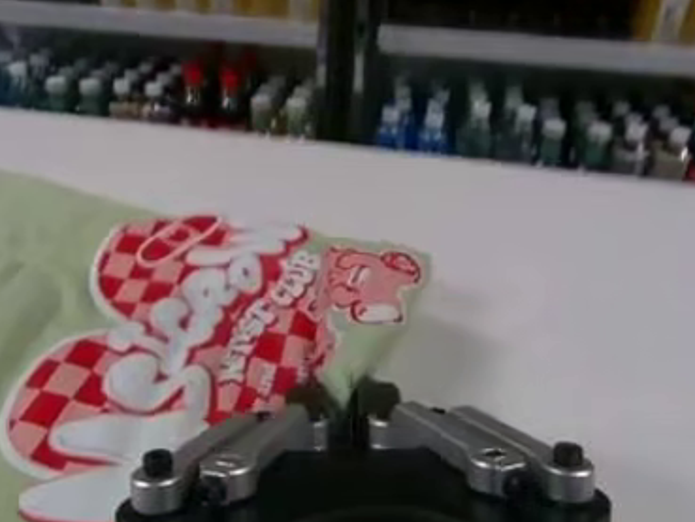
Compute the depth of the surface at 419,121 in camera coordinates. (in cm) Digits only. 123.0
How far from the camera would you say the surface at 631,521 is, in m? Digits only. 0.212
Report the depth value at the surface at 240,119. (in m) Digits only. 1.227
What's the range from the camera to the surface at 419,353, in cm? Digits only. 27.5
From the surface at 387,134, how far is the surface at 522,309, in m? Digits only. 0.916
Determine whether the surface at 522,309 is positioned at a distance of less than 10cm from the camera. no
